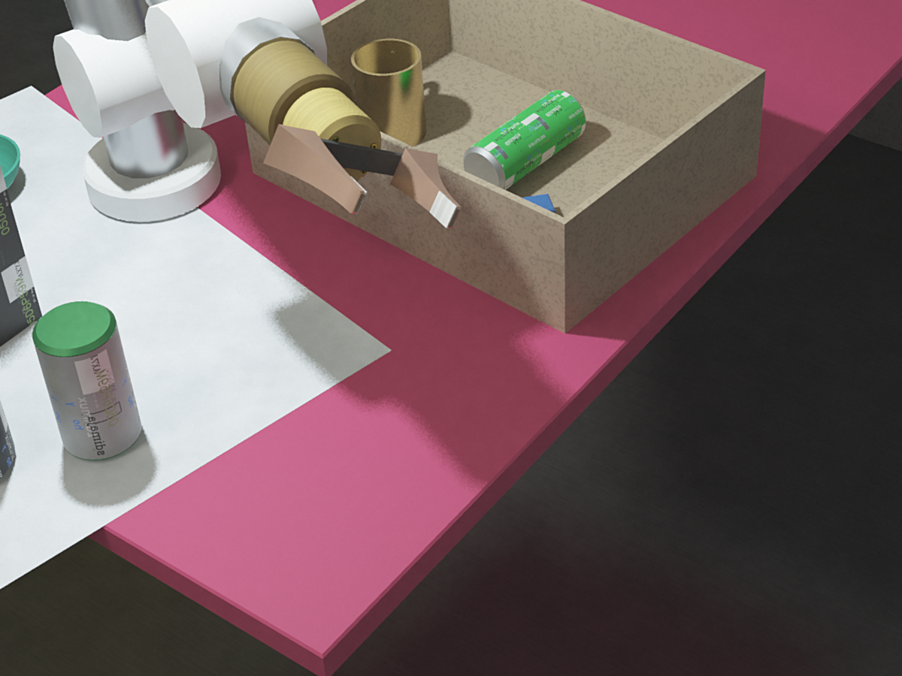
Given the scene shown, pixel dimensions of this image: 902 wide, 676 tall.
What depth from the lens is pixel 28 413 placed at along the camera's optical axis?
1378 millimetres

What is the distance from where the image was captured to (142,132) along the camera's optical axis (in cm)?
153.8

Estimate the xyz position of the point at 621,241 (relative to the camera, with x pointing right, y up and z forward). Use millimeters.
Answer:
(150, 85, 1430)

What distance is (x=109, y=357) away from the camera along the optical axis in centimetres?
127.1

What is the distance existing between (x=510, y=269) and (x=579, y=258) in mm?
71

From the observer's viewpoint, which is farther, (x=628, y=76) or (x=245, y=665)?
(x=245, y=665)

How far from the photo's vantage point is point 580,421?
2.280m

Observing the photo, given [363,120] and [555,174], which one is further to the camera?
[555,174]

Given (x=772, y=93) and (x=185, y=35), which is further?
(x=772, y=93)

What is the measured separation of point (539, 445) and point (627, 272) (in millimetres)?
212

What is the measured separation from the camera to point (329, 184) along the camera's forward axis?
1109 mm

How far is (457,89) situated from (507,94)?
55 mm

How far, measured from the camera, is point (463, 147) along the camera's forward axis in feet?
5.386

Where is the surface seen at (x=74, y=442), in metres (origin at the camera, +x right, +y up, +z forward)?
(-0.306, -0.085, 1.316)

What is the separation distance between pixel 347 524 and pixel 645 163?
0.412m

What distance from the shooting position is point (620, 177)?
1389mm

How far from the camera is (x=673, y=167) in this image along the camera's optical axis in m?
1.447
